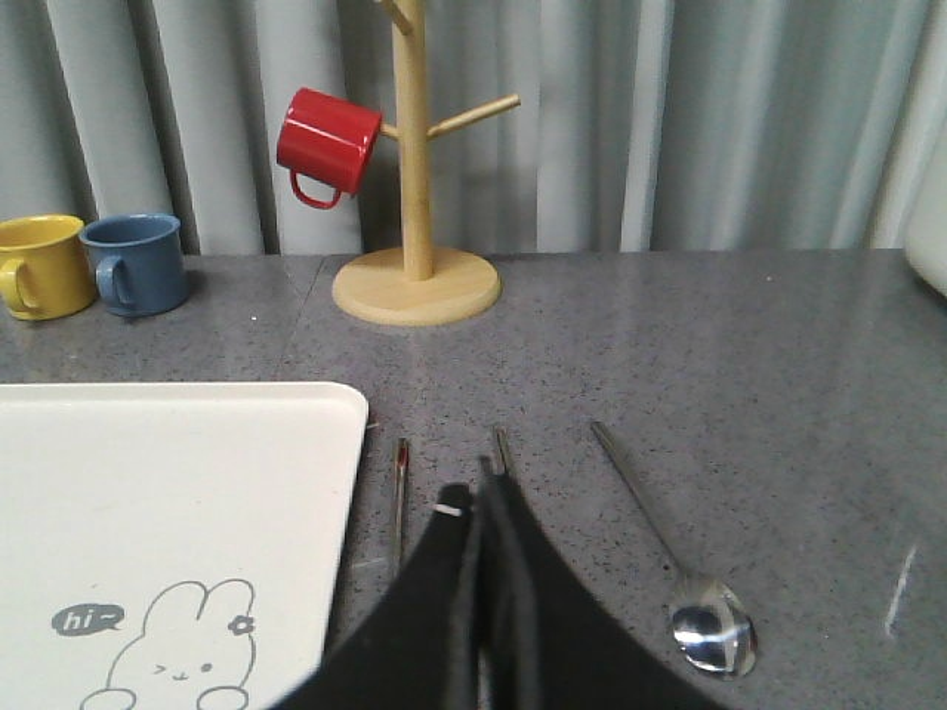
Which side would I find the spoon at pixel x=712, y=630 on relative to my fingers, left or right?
right
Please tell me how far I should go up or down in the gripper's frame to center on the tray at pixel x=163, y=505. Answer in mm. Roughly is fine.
down: 157
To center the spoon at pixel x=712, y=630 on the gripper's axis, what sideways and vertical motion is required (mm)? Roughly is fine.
right: 106; down: 169
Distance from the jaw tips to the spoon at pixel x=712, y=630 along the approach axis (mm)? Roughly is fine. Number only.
167
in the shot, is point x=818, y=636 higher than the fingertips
no
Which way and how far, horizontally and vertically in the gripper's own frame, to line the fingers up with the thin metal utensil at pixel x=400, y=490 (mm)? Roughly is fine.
left: 44; down: 154
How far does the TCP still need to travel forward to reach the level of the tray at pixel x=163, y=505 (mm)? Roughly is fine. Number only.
247
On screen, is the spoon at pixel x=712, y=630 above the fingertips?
no
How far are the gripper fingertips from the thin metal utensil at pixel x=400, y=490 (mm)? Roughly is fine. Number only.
303
